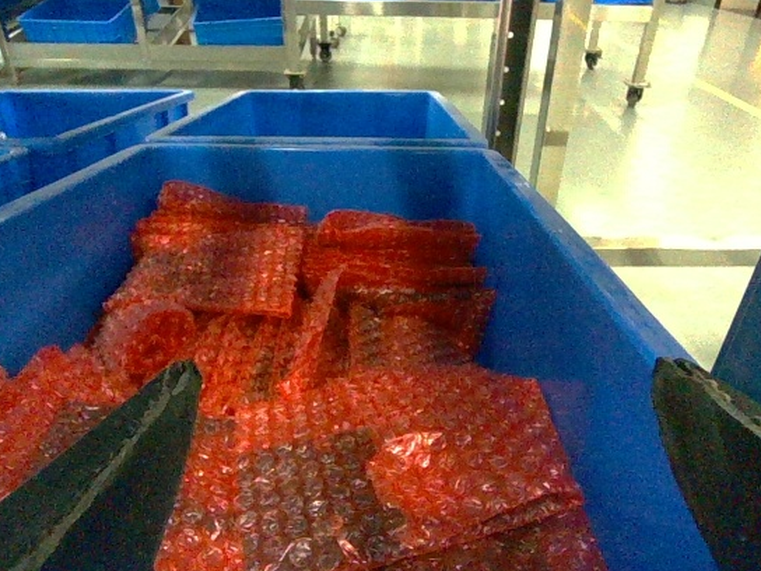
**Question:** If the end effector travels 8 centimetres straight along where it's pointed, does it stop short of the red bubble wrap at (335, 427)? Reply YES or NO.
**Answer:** YES.

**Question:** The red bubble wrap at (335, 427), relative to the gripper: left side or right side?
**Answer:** The answer is left.

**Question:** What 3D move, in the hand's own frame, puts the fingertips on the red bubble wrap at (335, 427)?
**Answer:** Shift 2.8 centimetres left, 13.8 centimetres down and 11.8 centimetres forward.

